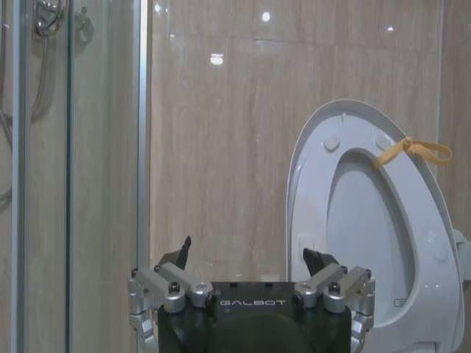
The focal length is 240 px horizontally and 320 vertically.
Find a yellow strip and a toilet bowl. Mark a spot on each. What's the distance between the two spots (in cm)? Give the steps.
Yellow strip: pixel (422, 148), depth ~ 57.3 cm
Toilet bowl: pixel (380, 218), depth ~ 59.9 cm
Offset in the image plane ~ 15.8 cm
Depth offset = 59.9 - 57.3 = 2.6 cm
Straight-line distance = sqrt(offset in the image plane**2 + depth offset**2) = sqrt(15.8**2 + 2.6**2) = 16.0 cm
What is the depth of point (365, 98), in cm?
91.0
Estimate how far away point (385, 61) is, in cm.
91.1
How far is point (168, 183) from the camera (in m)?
0.845
